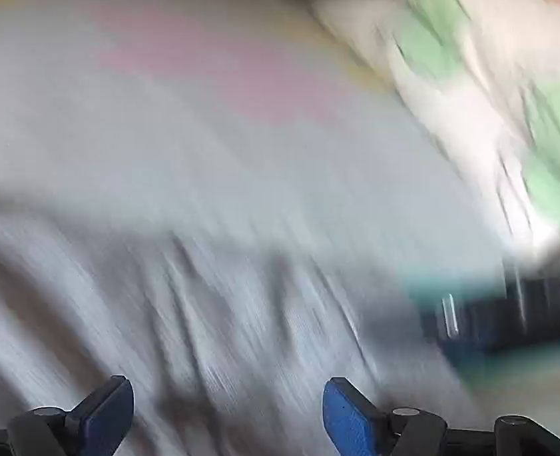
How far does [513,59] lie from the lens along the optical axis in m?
0.483

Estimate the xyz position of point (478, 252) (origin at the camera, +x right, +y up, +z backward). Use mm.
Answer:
(203, -21, -480)

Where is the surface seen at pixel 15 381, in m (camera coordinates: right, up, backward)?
(-0.110, -0.063, -0.180)

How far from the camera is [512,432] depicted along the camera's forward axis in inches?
3.47

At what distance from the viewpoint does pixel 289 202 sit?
38.3 cm

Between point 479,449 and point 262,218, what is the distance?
0.906 ft

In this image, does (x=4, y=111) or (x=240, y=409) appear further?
(x=4, y=111)

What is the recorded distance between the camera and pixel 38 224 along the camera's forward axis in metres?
0.255

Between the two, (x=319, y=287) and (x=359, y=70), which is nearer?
(x=319, y=287)

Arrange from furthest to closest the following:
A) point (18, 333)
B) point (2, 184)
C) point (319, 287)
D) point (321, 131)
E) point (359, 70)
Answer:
1. point (359, 70)
2. point (321, 131)
3. point (319, 287)
4. point (2, 184)
5. point (18, 333)

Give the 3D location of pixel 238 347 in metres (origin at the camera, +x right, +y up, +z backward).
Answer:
(-0.021, -0.062, -0.253)

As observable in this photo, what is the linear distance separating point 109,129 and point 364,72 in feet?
1.562

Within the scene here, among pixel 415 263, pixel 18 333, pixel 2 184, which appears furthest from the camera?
pixel 415 263

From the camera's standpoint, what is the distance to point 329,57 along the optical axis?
69.6 centimetres

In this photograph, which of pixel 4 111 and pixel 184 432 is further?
pixel 4 111

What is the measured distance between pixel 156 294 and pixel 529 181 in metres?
0.429

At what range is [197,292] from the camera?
0.271m

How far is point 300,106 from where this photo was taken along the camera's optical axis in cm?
52.1

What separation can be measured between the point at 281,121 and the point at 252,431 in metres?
0.321

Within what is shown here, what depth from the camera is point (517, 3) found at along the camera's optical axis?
19.74 inches

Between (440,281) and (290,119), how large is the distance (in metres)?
0.213

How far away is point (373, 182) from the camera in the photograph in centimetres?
47.3

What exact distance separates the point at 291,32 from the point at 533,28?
351 millimetres
